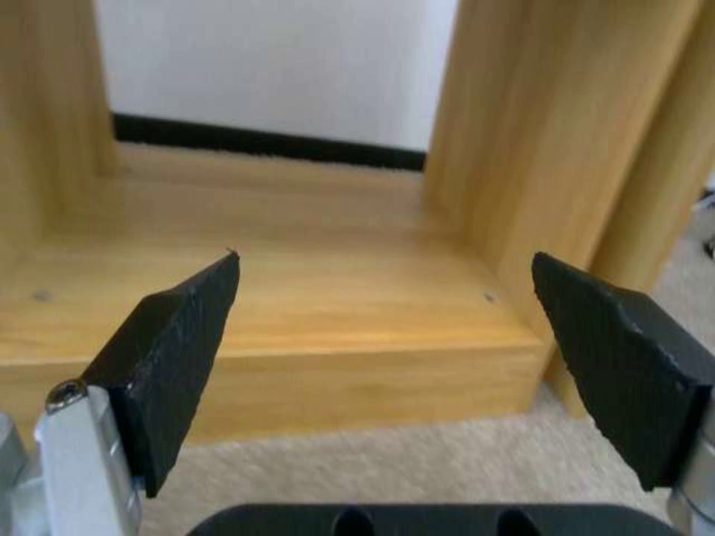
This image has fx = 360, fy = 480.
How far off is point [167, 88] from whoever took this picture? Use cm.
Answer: Approximately 73.5 centimeters
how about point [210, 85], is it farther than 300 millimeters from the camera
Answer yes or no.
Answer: Yes
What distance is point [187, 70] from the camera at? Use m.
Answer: Approximately 0.733 meters
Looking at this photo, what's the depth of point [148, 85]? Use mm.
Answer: Approximately 724 millimeters
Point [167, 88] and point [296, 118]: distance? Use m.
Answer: Approximately 0.268 meters
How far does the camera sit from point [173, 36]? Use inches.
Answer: Approximately 27.6 inches
